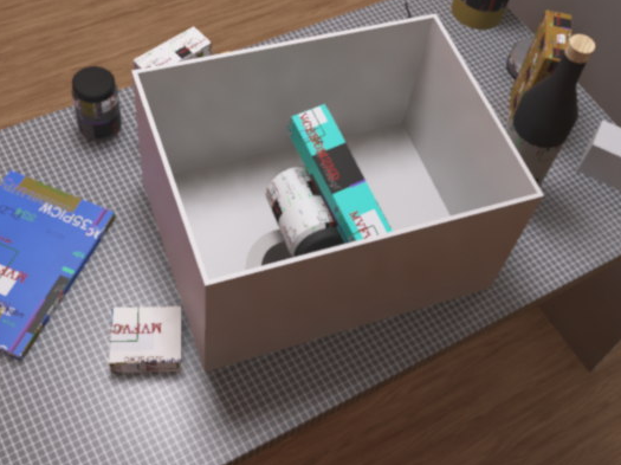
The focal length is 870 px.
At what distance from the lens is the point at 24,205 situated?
1.150m

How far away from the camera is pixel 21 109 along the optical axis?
2.154 meters

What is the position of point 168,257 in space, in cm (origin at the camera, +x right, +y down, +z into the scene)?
(-18.4, 3.2, 113.6)

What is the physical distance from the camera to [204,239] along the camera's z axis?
116.6cm

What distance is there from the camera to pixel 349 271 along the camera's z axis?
38.42 inches

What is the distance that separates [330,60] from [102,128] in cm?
33.2

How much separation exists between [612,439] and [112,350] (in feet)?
4.045

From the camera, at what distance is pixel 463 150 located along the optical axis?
1143 mm

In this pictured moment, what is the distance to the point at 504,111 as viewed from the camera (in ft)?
4.429

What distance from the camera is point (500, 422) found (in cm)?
184.4

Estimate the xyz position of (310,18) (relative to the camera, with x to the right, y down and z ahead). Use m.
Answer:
(0.000, -0.598, 2.430)

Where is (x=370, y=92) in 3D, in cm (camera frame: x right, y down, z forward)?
(8.5, -19.6, 121.9)

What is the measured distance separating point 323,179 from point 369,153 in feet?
0.858

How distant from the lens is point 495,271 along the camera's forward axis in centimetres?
113.1

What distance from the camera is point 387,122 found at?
1.295 m
